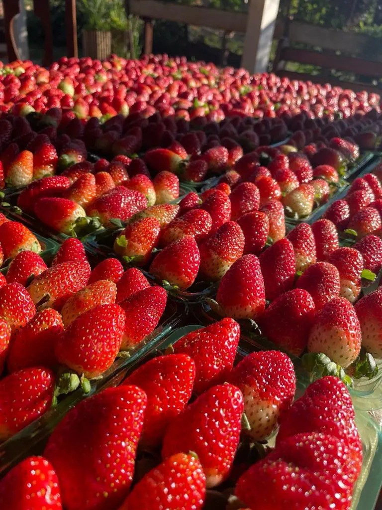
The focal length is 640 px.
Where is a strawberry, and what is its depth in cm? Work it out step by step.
Location: (200, 428)
Endpoints: (207, 486), (225, 384)
Span in pixels = sqrt((225 - 207)**2 + (486 - 384)**2) = 104 px
Real span ~ 4.3 cm
Depth = focal length * real span / span in pixels = 640 * 4.3 / 104 = 26.5 cm
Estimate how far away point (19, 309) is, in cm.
32.0
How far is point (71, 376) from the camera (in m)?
0.29
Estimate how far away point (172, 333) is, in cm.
34.8
